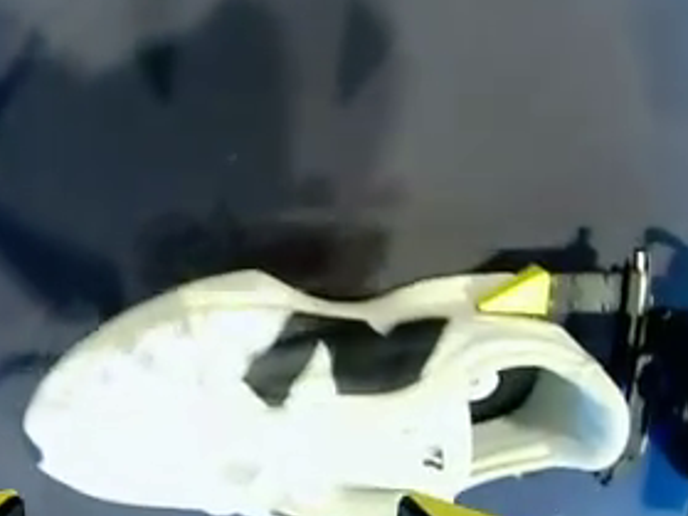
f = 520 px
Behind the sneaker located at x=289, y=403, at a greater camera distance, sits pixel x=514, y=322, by 4.0 centimeters.
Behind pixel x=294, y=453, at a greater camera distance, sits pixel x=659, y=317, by 5.1 centimeters.
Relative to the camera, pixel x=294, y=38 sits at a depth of 24.6 centimeters.
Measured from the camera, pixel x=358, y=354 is 22.1 centimeters away.
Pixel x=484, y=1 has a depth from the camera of 26.7 centimeters.
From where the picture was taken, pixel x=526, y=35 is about 27.8 centimeters away.
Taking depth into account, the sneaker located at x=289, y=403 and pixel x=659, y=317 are 20.9 centimeters apart.
